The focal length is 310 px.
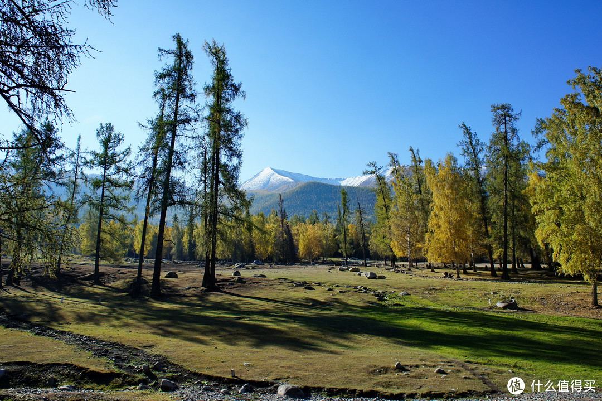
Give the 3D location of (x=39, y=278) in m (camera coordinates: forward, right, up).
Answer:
(29.62, -24.63, -7.29)

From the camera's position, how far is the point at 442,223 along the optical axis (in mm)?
32781

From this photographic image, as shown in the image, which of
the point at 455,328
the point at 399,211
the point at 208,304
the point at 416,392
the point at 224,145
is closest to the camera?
the point at 416,392

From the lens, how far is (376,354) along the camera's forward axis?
9.38 meters

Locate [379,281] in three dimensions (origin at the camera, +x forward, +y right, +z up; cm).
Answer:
(2895, 725, -743)

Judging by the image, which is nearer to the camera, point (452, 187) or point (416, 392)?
point (416, 392)

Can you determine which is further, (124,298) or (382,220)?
(382,220)

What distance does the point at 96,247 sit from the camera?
2792 centimetres

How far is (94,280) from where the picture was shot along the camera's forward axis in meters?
28.7

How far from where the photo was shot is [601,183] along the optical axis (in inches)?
618

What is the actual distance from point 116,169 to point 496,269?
1713 inches

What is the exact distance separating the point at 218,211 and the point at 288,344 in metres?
13.3

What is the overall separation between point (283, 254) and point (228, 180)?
5683 cm

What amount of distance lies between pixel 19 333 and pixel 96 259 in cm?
1889

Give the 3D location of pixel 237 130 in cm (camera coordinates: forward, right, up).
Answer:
(2328, -468, 515)

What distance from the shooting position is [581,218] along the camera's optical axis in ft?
54.8

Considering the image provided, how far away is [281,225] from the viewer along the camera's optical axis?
75.7m

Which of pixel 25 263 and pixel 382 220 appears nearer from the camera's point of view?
pixel 25 263

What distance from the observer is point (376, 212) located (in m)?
49.6

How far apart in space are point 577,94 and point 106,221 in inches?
1424

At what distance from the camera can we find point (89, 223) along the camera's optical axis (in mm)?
44094

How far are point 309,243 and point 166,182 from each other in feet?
200

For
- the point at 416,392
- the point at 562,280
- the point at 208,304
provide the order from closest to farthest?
the point at 416,392
the point at 208,304
the point at 562,280
